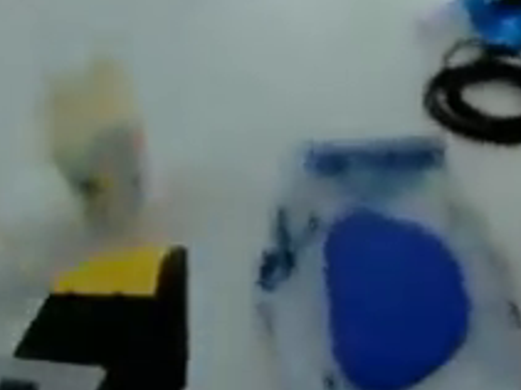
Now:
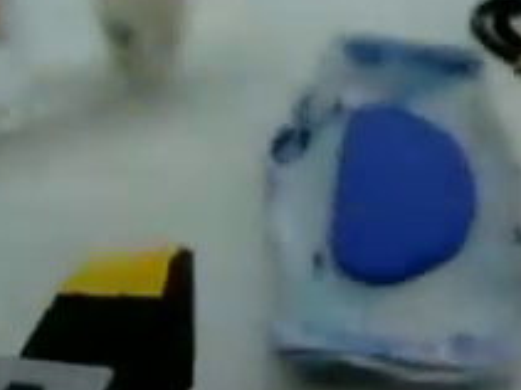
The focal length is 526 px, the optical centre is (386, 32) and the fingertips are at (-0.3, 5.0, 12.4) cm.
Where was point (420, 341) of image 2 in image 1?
out of view
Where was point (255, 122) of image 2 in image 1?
[237, 251]
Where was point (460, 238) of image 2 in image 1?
[460, 332]
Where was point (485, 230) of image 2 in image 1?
[483, 319]
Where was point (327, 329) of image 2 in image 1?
out of view
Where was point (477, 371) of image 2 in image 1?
out of view
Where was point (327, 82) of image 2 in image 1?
[297, 196]
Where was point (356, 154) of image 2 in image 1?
[342, 268]
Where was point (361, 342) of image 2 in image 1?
out of view
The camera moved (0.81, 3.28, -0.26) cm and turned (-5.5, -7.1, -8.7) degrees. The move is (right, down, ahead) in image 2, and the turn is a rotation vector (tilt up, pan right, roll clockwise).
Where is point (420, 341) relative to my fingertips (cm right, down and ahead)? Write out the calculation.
In image 1: out of view, so can't triangulate
Depth by eye ≈ 19.1 cm
Right of the camera ≈ 1.4 cm
Down from the camera ≈ 12.9 cm
From the fingertips = (right, down, depth) − fingertips = (1.4, 12.9, 19.1) − (-0.3, 5.0, 12.4) = (1.7, 7.9, 6.7) cm
Between the fingers? no
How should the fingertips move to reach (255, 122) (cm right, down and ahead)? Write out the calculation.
In image 1: (237, 251)
Lens distortion: too large to triangulate
Depth by eye ≈ 29.0 cm
Right of the camera ≈ -7.5 cm
Down from the camera ≈ 5.1 cm
From the fingertips = (right, down, depth) − fingertips = (-7.5, 5.1, 29.0) − (-0.3, 5.0, 12.4) = (-7.2, 0.1, 16.6) cm
Between the fingers? no
